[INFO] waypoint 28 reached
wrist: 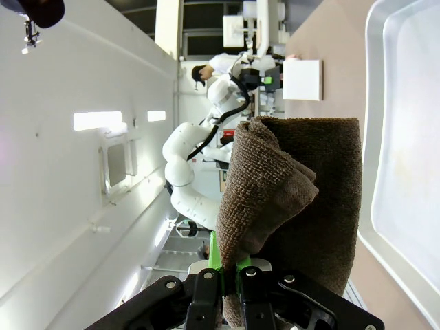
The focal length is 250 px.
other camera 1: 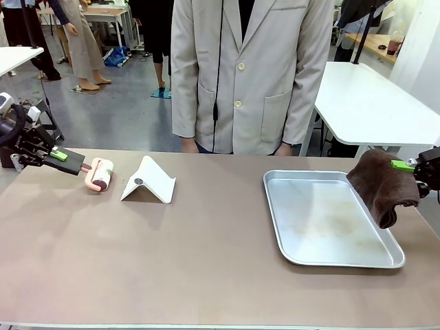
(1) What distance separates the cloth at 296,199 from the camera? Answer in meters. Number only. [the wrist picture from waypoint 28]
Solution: 0.10
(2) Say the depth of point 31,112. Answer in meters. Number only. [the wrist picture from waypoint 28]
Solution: 1.50
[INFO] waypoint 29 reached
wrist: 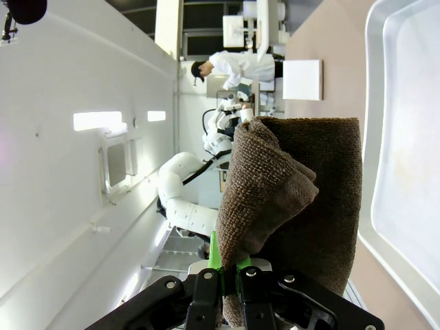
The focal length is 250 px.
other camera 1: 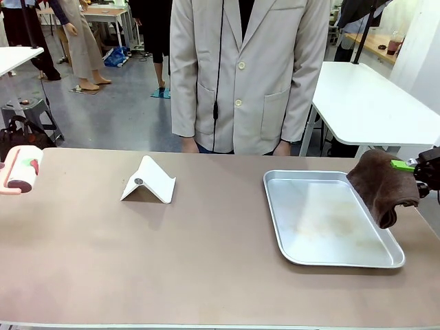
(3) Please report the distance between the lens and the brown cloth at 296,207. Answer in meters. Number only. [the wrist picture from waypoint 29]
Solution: 0.11
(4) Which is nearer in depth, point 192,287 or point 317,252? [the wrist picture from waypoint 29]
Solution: point 192,287
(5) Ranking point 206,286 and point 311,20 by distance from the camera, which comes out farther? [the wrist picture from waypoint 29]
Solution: point 311,20
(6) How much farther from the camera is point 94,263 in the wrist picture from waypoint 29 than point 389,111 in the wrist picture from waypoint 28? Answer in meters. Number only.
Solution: 2.07
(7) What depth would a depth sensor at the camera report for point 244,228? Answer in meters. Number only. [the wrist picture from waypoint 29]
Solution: 0.11
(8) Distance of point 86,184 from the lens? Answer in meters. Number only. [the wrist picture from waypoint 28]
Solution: 2.35
